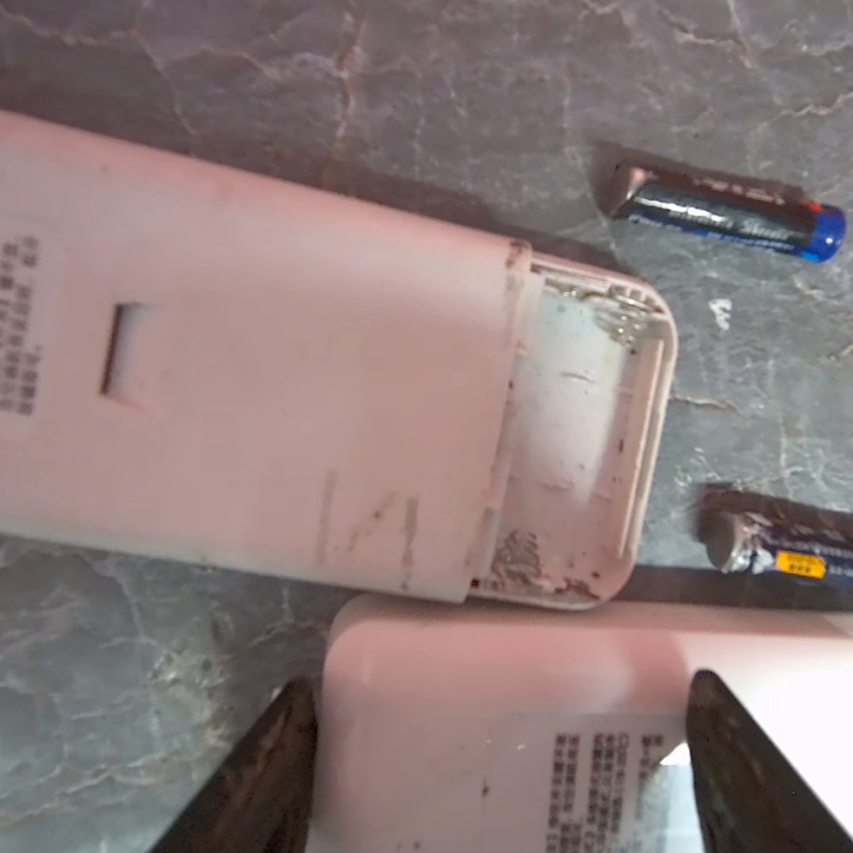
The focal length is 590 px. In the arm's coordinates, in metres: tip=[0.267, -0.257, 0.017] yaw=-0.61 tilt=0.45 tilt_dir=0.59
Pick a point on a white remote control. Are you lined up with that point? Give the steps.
White remote control: at (487, 716)
Going straight down, the gripper lands at: (496, 714)
Error right in the picture ≈ -0.002 m
Error up in the picture ≈ 0.003 m
Picture right, in the arm's axes = (cos(yaw), sin(yaw)) = (cos(-0.61), sin(-0.61)) = (0.820, -0.573)
Picture up, in the arm's axes = (-sin(yaw), cos(yaw)) = (0.573, 0.820)
Move = error right × picture right + error up × picture up = -0.002 × (0.820, -0.573) + 0.003 × (0.573, 0.820) = (0.000, 0.004) m
Goal = tip + move = (0.267, -0.257) + (0.000, 0.004) = (0.267, -0.253) m
Distance to move = √(0.000² + 0.004²) = 0.004 m
Lined up (within 0.02 m)? 0.004 < 0.02, so yes
